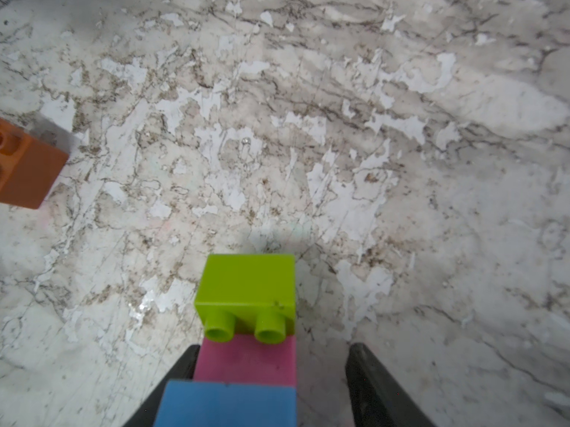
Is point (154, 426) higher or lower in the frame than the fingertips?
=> Lower
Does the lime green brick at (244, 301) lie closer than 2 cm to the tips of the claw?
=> No
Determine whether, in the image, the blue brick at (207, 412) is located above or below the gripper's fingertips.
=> Below
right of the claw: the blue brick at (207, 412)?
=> No
